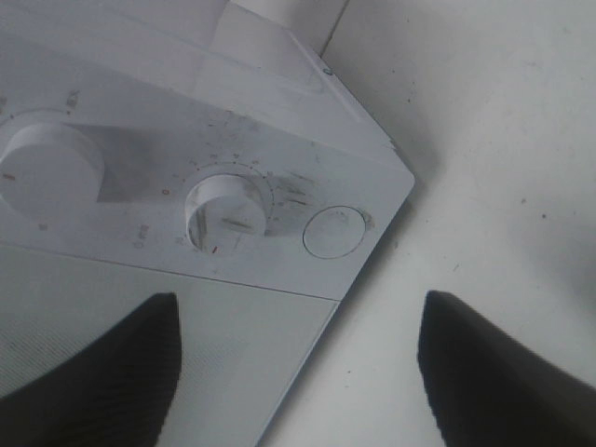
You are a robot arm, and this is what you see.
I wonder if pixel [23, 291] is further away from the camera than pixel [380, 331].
No.
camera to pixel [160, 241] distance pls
23.0 centimetres.
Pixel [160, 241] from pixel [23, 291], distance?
7.0 centimetres.
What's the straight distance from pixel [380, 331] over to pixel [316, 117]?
12.8 centimetres.
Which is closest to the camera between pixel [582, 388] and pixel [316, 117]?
Pixel [582, 388].
